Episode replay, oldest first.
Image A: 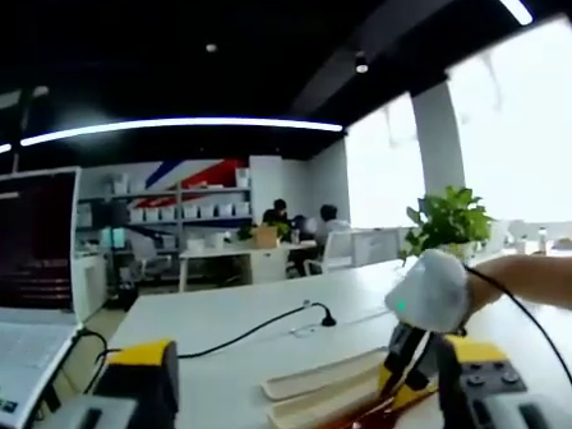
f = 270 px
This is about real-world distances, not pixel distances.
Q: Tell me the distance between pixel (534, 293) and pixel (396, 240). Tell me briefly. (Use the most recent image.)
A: Around 263.2 cm.
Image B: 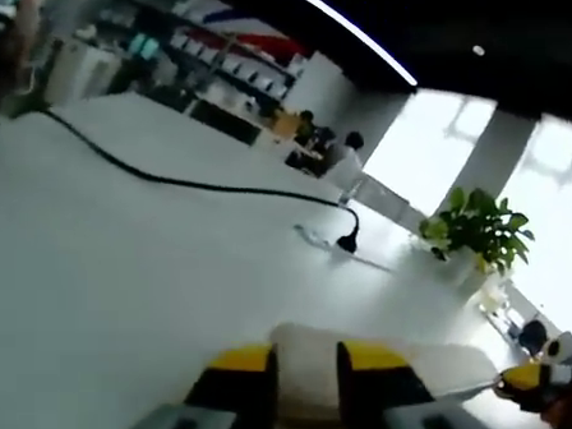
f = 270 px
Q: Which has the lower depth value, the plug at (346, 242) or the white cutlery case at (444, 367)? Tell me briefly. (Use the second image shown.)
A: It looks like the white cutlery case is nearer.
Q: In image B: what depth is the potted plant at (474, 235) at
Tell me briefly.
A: About 74.9 cm.
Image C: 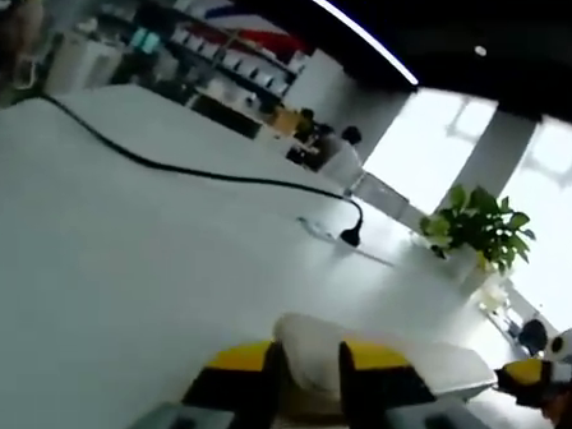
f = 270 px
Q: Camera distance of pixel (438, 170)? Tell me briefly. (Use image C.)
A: 292.0 cm from the camera.
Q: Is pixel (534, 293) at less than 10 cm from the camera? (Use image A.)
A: No.
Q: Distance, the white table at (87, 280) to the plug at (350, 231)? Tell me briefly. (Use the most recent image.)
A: Estimated: 37.2 cm.
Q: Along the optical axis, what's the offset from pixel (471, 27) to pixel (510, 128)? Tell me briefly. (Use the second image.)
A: The gap is 44.3 cm.
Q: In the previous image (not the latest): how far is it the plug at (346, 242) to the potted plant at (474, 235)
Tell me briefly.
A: roughly 63.7 cm
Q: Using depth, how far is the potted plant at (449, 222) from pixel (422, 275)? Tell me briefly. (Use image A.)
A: approx 82.8 cm
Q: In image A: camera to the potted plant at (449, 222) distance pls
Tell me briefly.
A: Somewhere near 87.5 cm.
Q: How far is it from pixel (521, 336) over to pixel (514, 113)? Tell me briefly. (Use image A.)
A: Just about 249.4 cm.
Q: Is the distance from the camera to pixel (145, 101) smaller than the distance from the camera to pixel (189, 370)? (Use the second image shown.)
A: No.
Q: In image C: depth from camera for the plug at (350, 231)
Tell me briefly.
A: Roughly 41.5 cm from the viewpoint.
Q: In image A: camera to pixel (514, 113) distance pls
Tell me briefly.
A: 168.7 cm, roughly.
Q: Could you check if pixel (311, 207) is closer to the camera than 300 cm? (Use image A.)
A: No.
